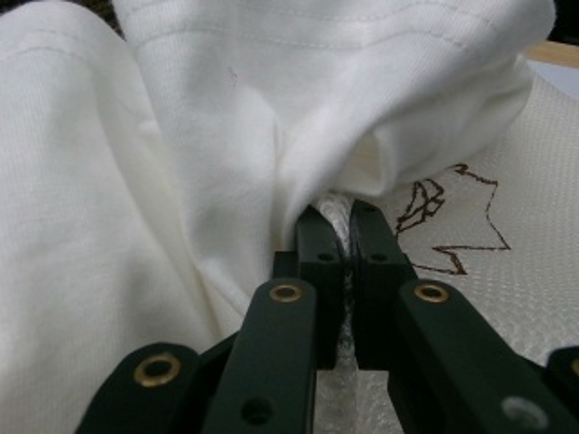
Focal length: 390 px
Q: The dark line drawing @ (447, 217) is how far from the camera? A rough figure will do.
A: 207 mm.
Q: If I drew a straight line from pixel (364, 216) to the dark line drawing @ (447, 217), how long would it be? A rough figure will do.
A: 127 mm.
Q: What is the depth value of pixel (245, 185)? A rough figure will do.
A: 106 mm.
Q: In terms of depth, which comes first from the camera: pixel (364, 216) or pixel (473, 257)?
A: Pixel (364, 216).
